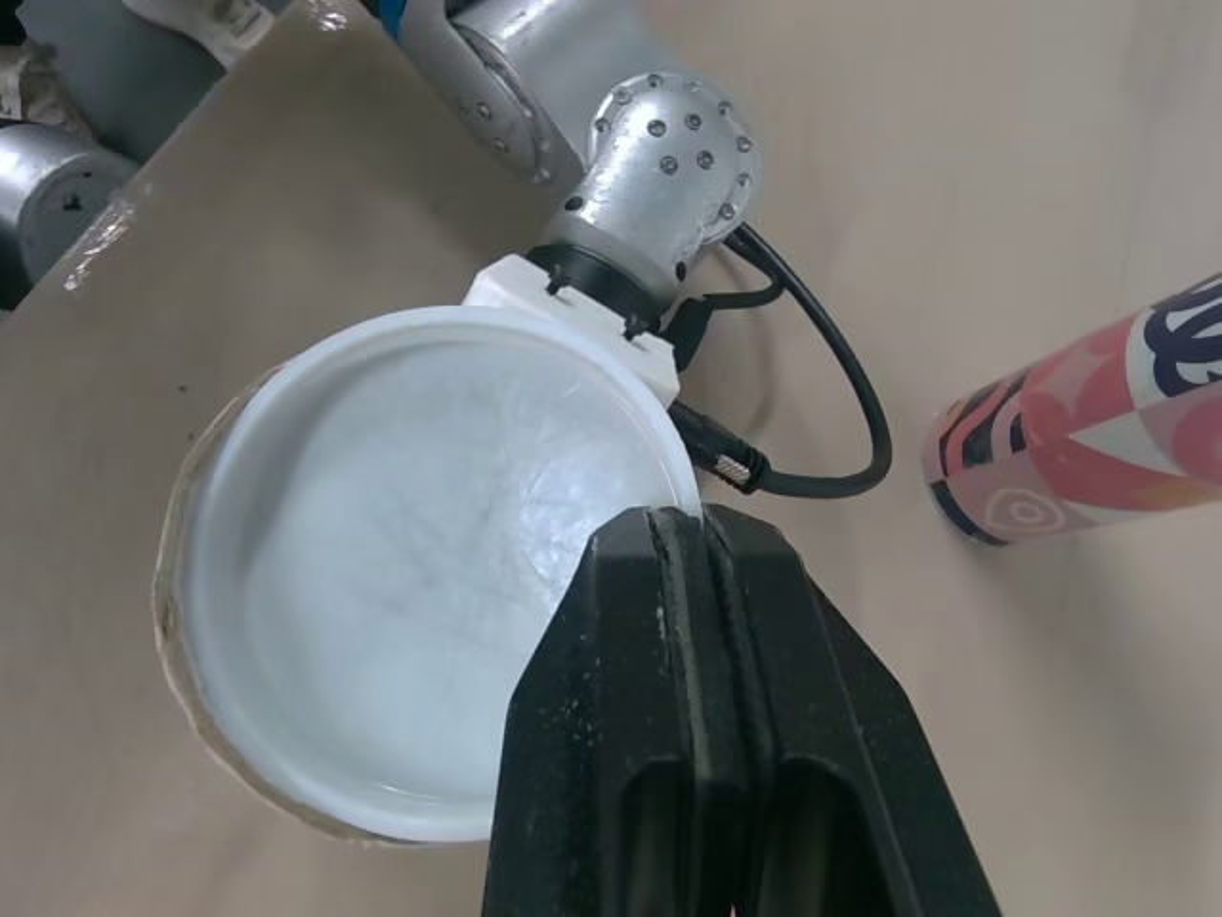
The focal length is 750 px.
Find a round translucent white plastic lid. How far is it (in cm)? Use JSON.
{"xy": [396, 507], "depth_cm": 10.8}
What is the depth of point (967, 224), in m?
0.351
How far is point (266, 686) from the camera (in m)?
0.098
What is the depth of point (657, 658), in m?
0.063
